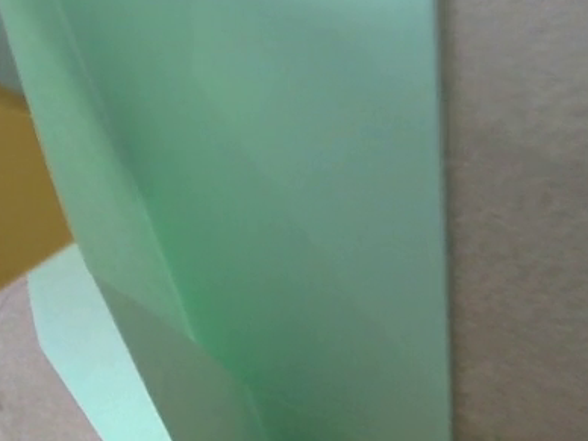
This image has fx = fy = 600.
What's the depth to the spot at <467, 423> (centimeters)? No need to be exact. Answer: About 8 centimeters.
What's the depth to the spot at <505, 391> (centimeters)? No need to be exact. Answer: About 7 centimeters.
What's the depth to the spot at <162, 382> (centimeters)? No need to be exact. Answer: About 10 centimeters.
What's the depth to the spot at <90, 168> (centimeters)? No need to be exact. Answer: About 10 centimeters.
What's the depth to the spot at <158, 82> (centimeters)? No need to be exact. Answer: About 10 centimeters.
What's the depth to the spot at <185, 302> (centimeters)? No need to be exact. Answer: About 10 centimeters.
